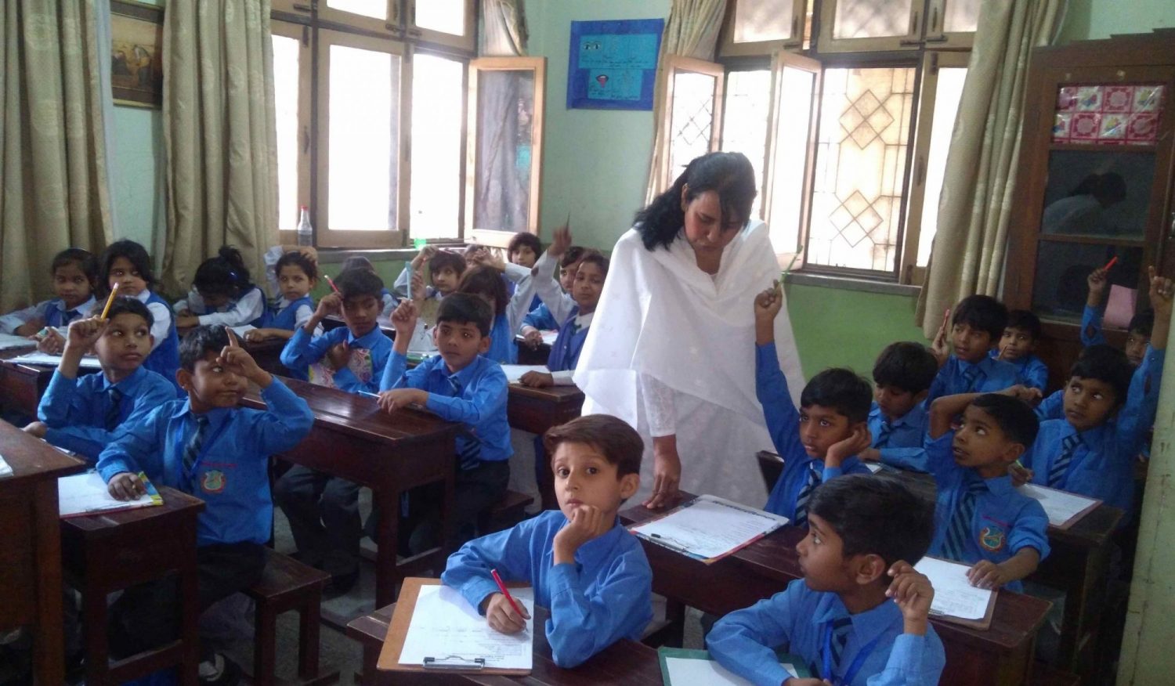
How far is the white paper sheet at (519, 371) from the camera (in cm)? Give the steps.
Edges: (502, 370), (549, 371)
Physical span ≈ 16.1 cm
Span in the image = √((549 − 502)² + (371 − 370)²) = 47 px
Focal length ≈ 930 px
Distance from the camera = focal length × physical span / span in the image = 930 × 16.1 / 47 = 318.6 cm
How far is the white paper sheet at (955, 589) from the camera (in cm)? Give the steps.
Edges: (914, 566), (985, 616)
Physical span ≈ 13.5 cm
Span in the image = √((985 − 914)² + (616 − 566)²) = 87 px
Distance from the camera = focal length × physical span / span in the image = 930 × 13.5 / 87 = 144.3 cm
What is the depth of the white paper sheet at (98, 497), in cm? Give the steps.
Edges: (58, 498), (154, 485)
Physical span ≈ 19.1 cm
Span in the image = √((154 − 58)² + (498 − 485)²) = 97 px
Distance from the camera = focal length × physical span / span in the image = 930 × 19.1 / 97 = 183.1 cm
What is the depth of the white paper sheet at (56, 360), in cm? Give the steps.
Edges: (7, 360), (100, 367)
Physical span ≈ 29.4 cm
Span in the image = √((100 − 7)² + (367 − 360)²) = 93 px
Distance from the camera = focal length × physical span / span in the image = 930 × 29.4 / 93 = 294.0 cm
